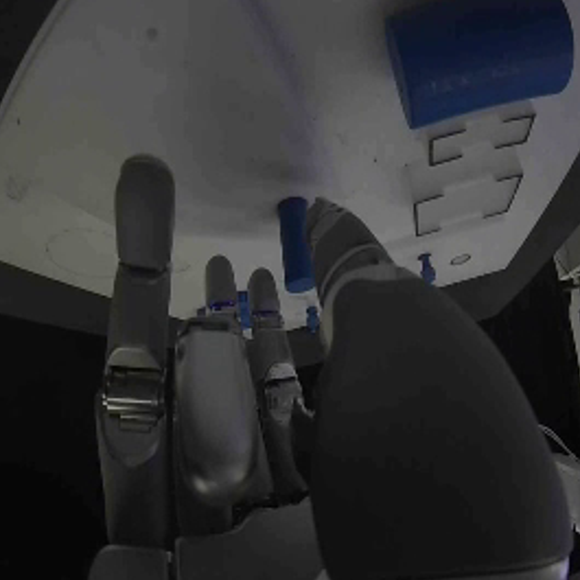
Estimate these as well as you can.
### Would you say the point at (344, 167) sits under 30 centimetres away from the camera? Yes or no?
Yes.

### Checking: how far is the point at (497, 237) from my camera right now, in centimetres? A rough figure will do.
24 centimetres.

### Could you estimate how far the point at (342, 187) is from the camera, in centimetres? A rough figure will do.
16 centimetres.

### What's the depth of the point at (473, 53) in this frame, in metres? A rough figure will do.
0.07 metres.

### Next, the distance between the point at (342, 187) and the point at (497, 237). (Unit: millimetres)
186 millimetres.

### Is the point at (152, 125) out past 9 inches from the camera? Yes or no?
No.

